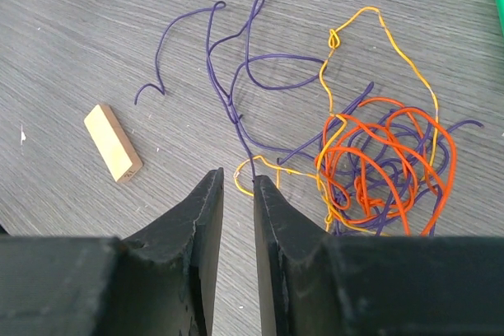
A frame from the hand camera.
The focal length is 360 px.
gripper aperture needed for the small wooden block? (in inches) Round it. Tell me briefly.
The small wooden block is approximately 1 inch in width.

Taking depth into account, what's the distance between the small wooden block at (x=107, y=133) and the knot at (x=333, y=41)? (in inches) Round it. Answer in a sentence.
The segment joining the small wooden block at (x=107, y=133) and the knot at (x=333, y=41) has a length of 8 inches.

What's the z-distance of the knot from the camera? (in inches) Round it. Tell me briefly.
Measured from the camera, the knot is 10 inches away.

